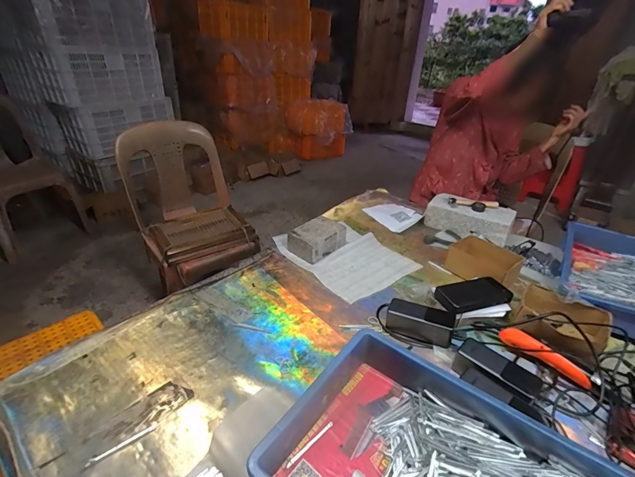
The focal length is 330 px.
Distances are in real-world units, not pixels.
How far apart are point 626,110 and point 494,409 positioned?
7.875 ft

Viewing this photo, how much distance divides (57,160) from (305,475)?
7.250ft

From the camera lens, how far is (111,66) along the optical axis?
1.707m

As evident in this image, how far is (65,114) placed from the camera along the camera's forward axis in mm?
1751

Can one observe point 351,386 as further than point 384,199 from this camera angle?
No

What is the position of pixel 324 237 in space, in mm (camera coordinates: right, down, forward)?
(19, -2, 878)

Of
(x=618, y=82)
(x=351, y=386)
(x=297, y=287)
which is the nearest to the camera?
(x=351, y=386)

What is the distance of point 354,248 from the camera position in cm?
93.7

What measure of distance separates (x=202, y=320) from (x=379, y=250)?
1.641 ft

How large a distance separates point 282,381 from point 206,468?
0.167m

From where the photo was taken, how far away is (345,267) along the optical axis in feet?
2.832

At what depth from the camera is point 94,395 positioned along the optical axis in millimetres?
530

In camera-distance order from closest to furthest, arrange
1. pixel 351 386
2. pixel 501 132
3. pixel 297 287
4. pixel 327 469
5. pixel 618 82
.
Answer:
pixel 327 469 → pixel 351 386 → pixel 297 287 → pixel 501 132 → pixel 618 82

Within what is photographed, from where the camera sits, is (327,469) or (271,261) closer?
(327,469)

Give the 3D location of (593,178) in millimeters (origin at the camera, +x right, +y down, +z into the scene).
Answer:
(1815, -391, 2165)

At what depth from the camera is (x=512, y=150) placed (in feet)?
4.039

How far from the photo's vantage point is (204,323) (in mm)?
675

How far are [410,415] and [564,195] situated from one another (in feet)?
7.870

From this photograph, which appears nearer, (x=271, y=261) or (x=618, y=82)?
(x=271, y=261)

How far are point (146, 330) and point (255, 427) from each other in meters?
0.307

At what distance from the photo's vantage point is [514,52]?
0.944 m

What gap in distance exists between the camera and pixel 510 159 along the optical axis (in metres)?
1.243

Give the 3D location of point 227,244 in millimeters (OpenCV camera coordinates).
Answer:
(-324, 21, 1187)
